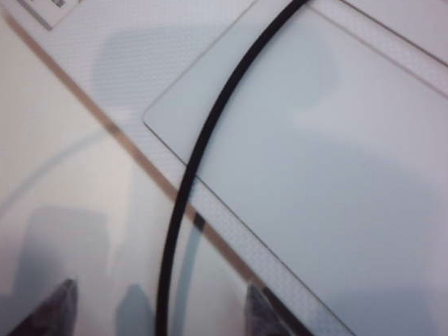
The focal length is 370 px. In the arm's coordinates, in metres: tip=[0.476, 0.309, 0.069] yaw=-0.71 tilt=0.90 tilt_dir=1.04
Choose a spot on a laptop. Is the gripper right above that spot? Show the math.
Laptop: pixel (321, 184)
Where the gripper would land: (181, 284)
Error right in the picture ≈ 0.043 m
Error up in the picture ≈ 0.029 m
Picture right, in the arm's axes = (cos(yaw), sin(yaw)) = (cos(-0.71), sin(-0.71)) = (0.758, -0.652)
Picture up, in the arm's axes = (-sin(yaw), cos(yaw)) = (0.652, 0.758)
Move = error right * picture right + error up * picture up = 0.043 * (0.758, -0.652) + 0.029 * (0.652, 0.758) = (0.052, -0.006) m
Goal = tip + move = (0.476, 0.309) + (0.052, -0.006) = (0.528, 0.303) m
Length of the move = sqrt(0.052^2 + (-0.006)^2) = 0.052 m
Lined up (within 0.02 m)? 0.052 >= 0.02, so no
